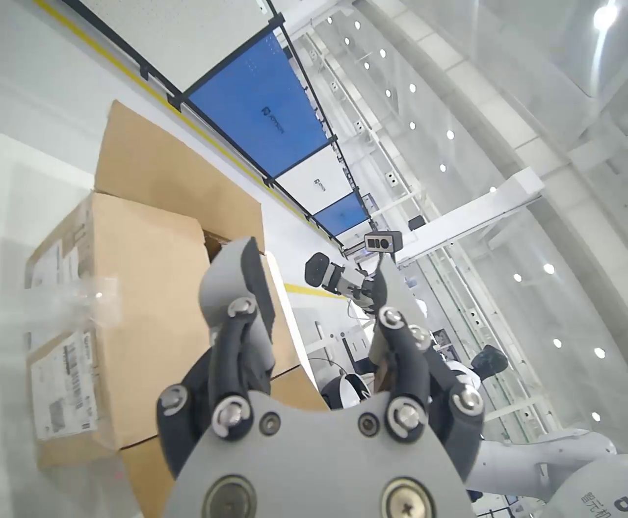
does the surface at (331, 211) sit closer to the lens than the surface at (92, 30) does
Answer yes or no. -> No.
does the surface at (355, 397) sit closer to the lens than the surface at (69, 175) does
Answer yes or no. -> No.
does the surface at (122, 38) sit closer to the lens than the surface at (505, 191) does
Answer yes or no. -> Yes.
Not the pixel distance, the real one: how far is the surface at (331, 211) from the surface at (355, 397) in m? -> Around 3.60 meters, point to point.
